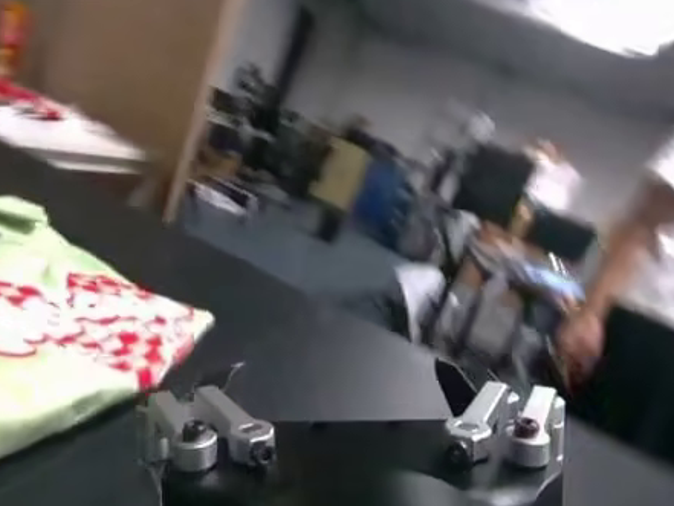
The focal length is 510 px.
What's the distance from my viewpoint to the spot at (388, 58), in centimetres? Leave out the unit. 512.0
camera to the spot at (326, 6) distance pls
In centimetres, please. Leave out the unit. 504.7
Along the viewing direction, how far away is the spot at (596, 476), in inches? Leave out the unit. 20.7
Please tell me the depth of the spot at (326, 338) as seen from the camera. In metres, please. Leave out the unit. 0.534
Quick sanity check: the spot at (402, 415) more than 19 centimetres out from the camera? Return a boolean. True
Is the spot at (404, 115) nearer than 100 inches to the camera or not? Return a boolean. False
